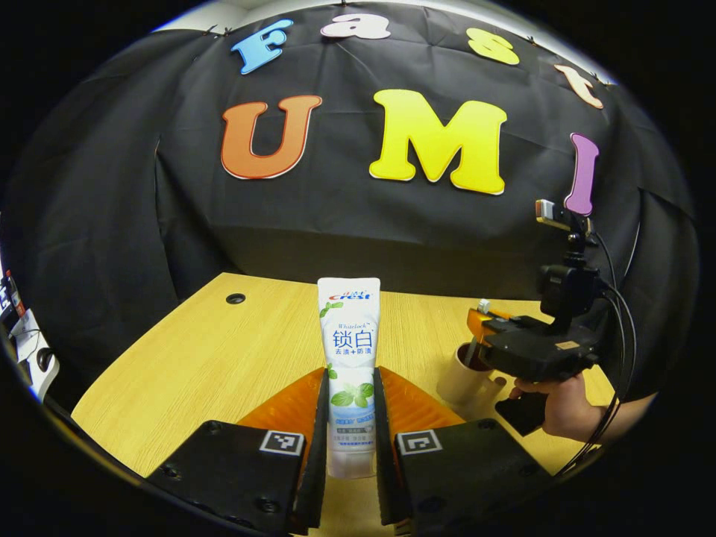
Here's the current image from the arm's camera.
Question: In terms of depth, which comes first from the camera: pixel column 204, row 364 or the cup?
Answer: the cup

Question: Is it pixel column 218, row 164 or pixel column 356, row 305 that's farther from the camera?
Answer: pixel column 218, row 164

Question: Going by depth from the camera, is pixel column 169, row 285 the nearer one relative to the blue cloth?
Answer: not found

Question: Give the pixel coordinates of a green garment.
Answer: not in view

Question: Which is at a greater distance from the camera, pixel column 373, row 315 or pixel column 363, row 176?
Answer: pixel column 363, row 176

